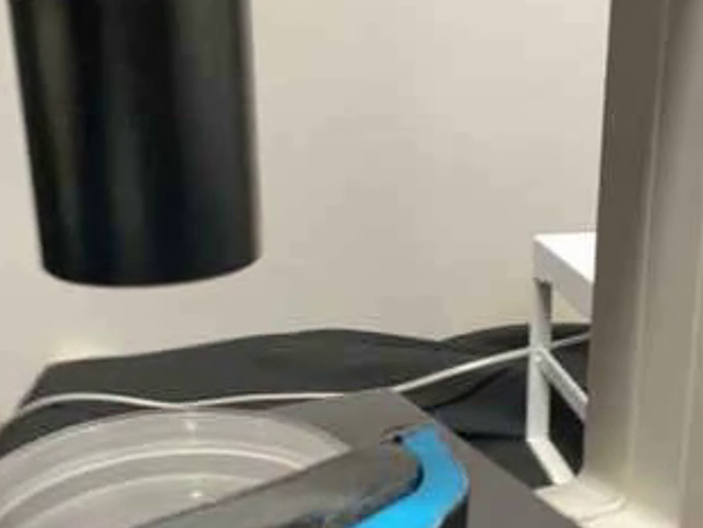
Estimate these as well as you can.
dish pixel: [151, 451]
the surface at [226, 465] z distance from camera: 25.8 cm
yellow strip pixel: Not found
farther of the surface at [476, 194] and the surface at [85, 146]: The surface at [476, 194]
